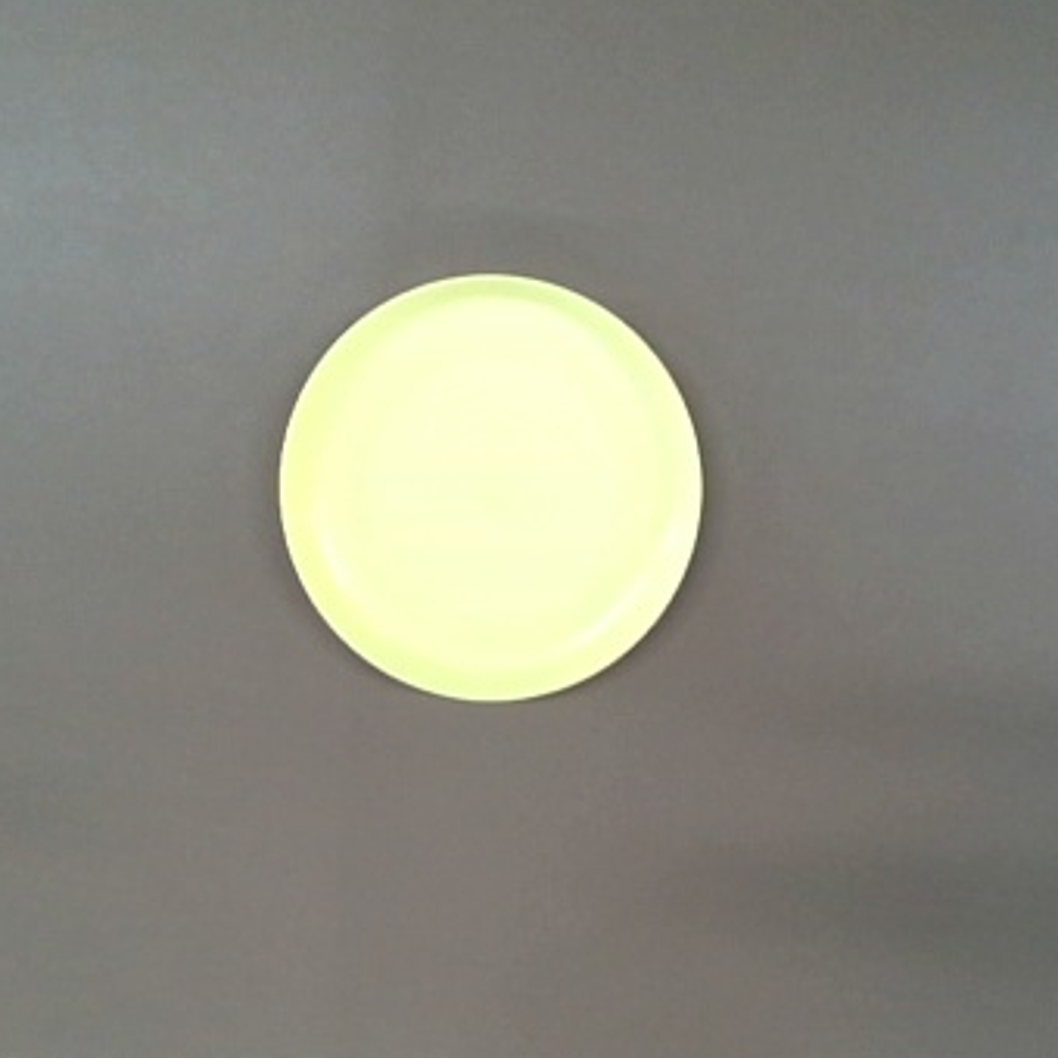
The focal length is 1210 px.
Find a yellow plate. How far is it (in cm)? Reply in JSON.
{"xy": [490, 477], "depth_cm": 54.2}
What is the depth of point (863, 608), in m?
0.553
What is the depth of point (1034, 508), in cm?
53.8
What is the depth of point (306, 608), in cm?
56.5
